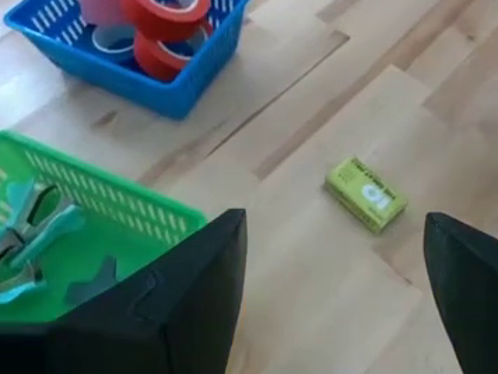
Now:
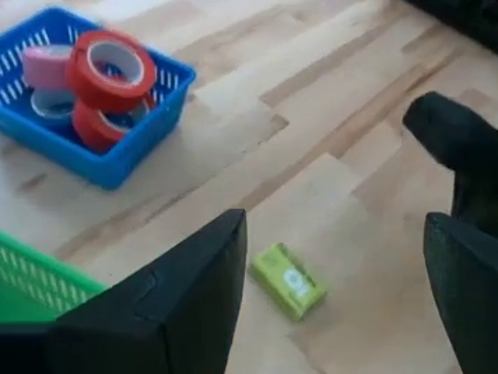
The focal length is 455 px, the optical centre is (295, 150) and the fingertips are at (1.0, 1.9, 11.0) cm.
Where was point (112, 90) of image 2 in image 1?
[169, 17]
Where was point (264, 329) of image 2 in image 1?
[345, 241]
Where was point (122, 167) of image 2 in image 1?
[187, 96]
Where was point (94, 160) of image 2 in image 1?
[162, 88]
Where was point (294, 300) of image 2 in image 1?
[374, 213]
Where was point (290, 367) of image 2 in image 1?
[375, 275]
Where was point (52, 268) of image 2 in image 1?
[140, 194]
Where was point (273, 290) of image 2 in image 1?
[352, 205]
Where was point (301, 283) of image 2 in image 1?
[380, 196]
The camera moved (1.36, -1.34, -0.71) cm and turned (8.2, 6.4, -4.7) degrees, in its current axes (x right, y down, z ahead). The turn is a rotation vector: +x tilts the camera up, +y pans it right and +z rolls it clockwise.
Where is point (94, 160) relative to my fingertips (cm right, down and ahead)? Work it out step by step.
Same point in image 1: (162, 88)
Lens distortion: small
Without the rotation = (162, 88) rotated by (-8.2, -6.4, 4.7) degrees = (110, 139)
Shift in y = 139 - 160 = -21 px
Pixels from centre = 139 - 150 = -11 px
Depth = (focal length * move down - pixels from centre * move ahead) / shift = (455 * (-1.34) - (-11) * (-0.71)) / (-21) = (-609.7 - 7.81) / (-21) = -617.51 / (-21) = 29.4 cm
Right of the camera = (x - centre x) * depth / focal length = (94 - 295) * 29.4 / 455 = -13.0 cm
Down from the camera = (y - centre y) * depth / focal length = (160 - 150) * 29.4 / 455 = 0.6 cm
Offset = (right, down, depth) - fingertips = (-13.0, 0.6, 29.4) - (1.0, 1.9, 11.0) = (-14.0, -1.3, 18.4) cm
Between the fingers? no
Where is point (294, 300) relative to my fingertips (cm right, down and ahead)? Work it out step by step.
Same point in image 1: (374, 213)
Lens distortion: small
Without the rotation = (374, 213) rotated by (-8.2, -6.4, 4.7) degrees = (316, 284)
Shift in x = 316 - 294 = 22 px
Pixels from centre = 316 - 295 = 21 px
Depth = (focal length * move right - pixels from centre * move ahead) / shift = (455 * 1.36 - 21 * (-0.71)) / 22 = (618.8 - (-14.91)) / 22 = 633.71 / 22 = 28.8 cm
Right of the camera = (x - centre x) * depth / focal length = (294 - 295) * 28.8 / 455 = -0.1 cm
Down from the camera = (y - centre y) * depth / focal length = (300 - 150) * 28.8 / 455 = 9.5 cm
Offset = (right, down, depth) - fingertips = (-0.1, 9.5, 28.8) - (1.0, 1.9, 11.0) = (-1.1, 7.6, 17.8) cm
Between the fingers? no
